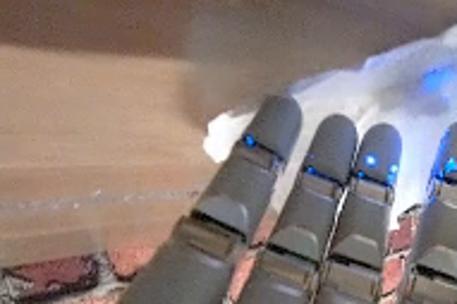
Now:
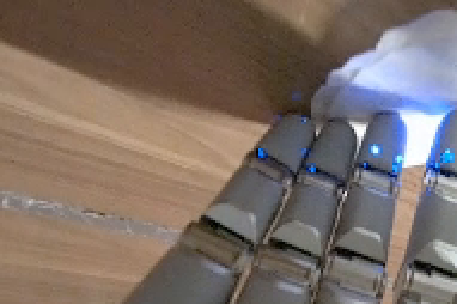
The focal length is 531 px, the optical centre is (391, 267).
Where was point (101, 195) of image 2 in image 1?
out of view
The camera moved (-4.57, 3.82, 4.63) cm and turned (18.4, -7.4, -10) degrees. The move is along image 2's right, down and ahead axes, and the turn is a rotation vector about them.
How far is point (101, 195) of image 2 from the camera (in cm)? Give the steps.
Match in image 1: out of view, so can't triangulate
Depth by eye ~ 17.5 cm
